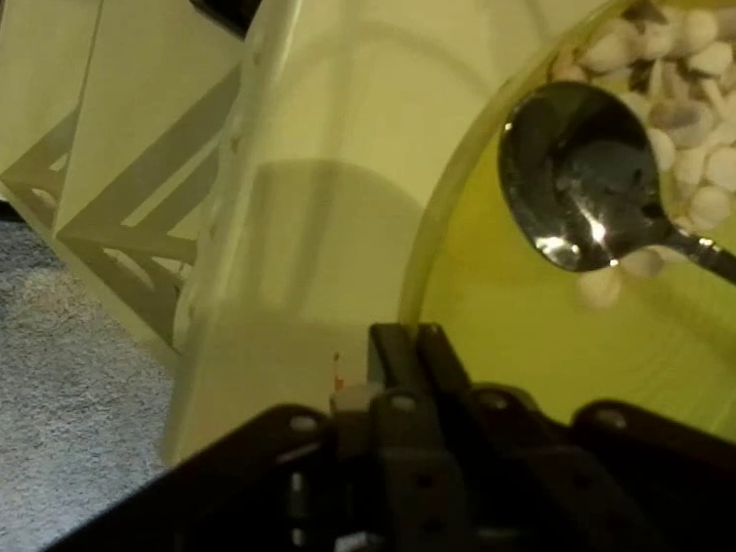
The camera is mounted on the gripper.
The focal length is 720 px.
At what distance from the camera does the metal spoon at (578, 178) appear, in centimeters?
19.5 centimetres
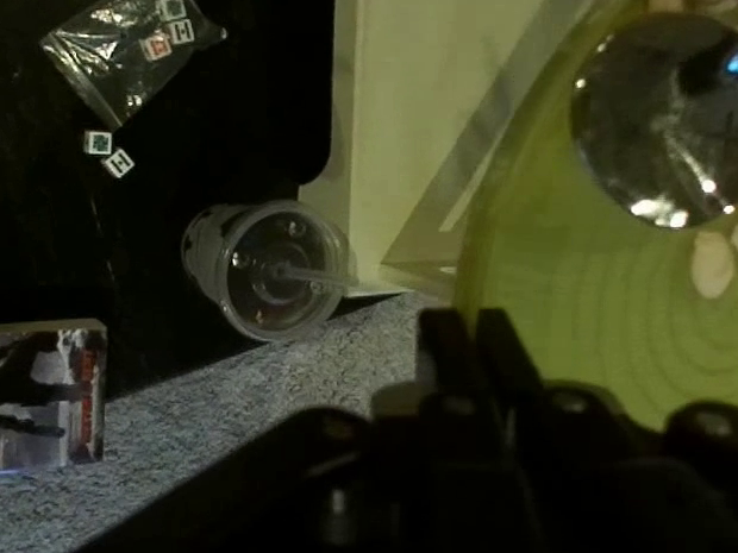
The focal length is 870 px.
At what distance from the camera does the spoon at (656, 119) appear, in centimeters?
19.0 centimetres
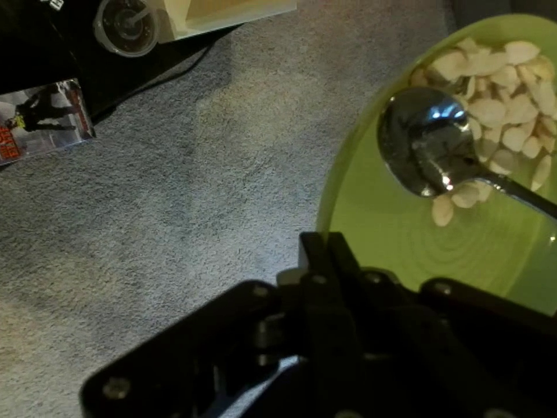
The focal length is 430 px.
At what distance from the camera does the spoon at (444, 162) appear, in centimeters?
19.6 centimetres
